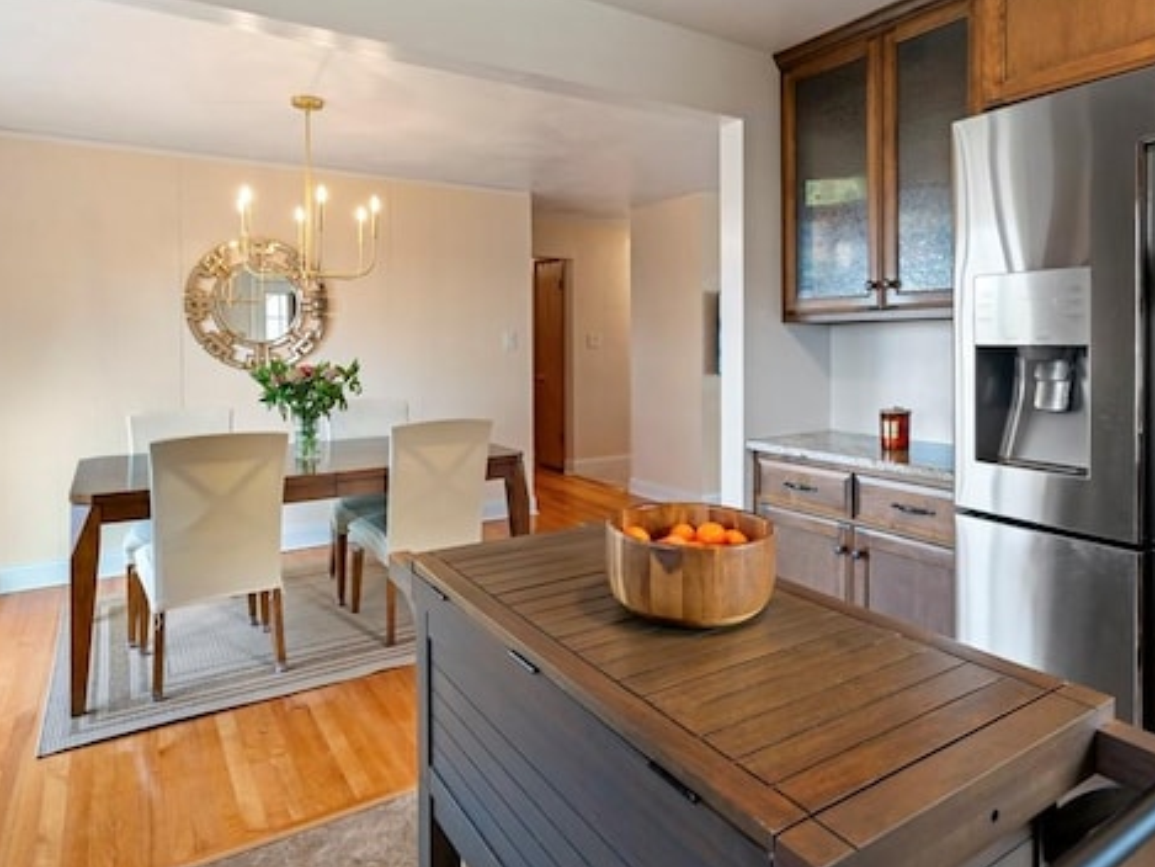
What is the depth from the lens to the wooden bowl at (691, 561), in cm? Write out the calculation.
Opposite edges: (605, 565), (776, 565)
True size across the view: about 24.0 cm
Apparent size = 776 - 605 = 171 px
Focal length: about 740 px
Depth = focal length * true size / apparent size = 740 * 24.0 / 171 = 103.9 cm
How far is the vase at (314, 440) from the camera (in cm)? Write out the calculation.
Opposite edges: (310, 417), (310, 470)
True size across the view: about 24.5 cm
Apparent size = 470 - 417 = 53 px
Depth = focal length * true size / apparent size = 740 * 24.5 / 53 = 342.1 cm
